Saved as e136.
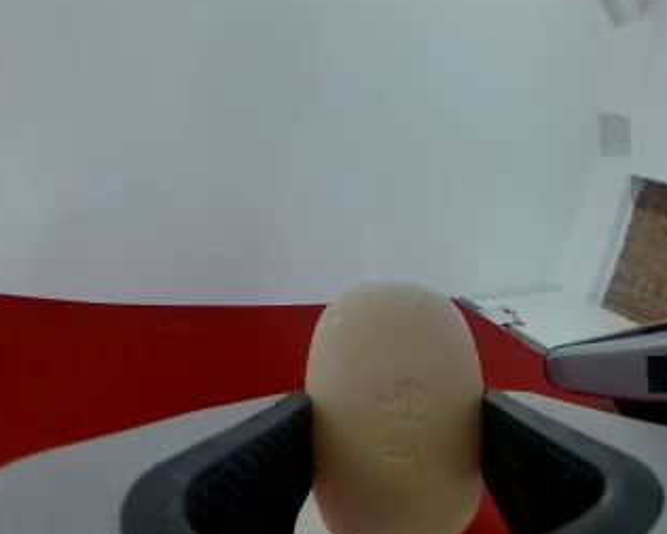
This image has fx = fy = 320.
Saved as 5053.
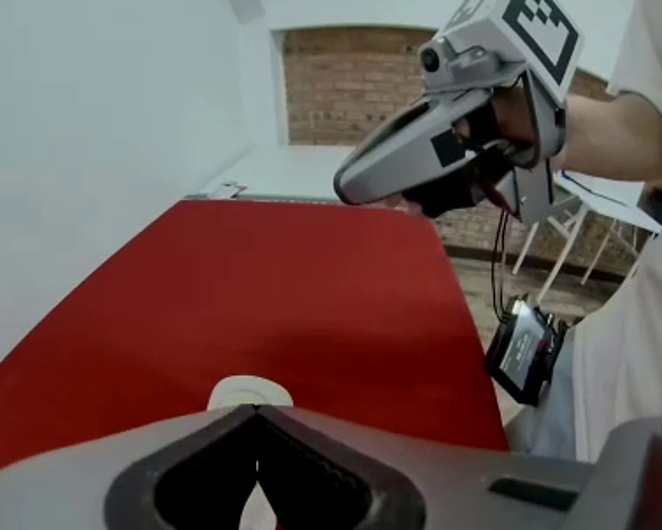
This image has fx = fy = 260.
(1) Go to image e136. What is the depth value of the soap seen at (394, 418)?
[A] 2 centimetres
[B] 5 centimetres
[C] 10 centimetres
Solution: [C] 10 centimetres
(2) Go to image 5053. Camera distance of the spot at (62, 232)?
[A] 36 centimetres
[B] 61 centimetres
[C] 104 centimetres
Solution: [A] 36 centimetres
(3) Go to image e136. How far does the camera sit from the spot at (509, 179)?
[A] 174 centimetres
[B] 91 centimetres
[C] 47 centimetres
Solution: [B] 91 centimetres
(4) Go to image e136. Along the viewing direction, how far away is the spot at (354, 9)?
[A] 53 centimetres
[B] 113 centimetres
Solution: [A] 53 centimetres
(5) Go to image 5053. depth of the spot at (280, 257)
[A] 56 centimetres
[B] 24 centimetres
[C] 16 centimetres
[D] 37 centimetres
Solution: [A] 56 centimetres
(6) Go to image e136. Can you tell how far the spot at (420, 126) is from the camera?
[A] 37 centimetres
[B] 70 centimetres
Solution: [B] 70 centimetres
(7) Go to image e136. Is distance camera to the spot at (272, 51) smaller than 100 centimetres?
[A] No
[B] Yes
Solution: [B] Yes
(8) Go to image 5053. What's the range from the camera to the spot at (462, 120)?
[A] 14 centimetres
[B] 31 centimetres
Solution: [A] 14 centimetres
